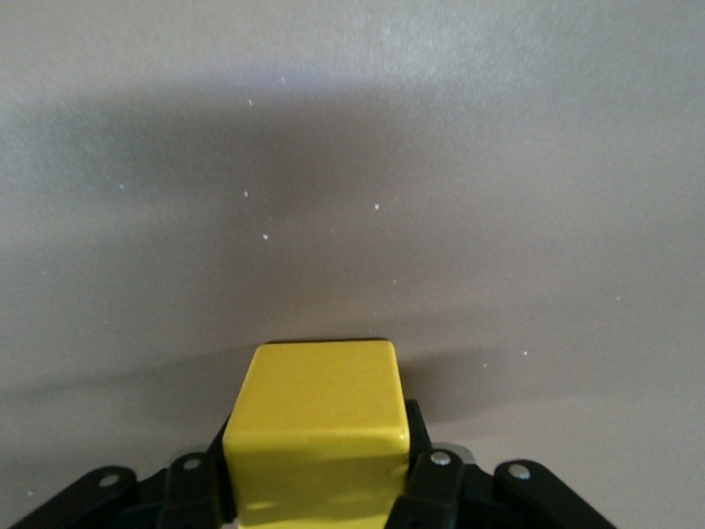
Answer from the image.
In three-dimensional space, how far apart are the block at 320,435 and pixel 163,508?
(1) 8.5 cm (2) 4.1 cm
2
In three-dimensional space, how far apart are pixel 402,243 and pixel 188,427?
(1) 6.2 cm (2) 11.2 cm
2
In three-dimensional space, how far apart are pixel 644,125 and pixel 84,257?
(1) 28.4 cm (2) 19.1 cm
2
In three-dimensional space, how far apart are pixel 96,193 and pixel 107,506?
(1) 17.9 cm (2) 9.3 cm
2
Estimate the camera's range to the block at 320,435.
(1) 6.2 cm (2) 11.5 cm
2
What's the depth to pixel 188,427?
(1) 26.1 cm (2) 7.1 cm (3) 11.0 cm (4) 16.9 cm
4
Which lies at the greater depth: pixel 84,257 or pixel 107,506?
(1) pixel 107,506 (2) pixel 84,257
2
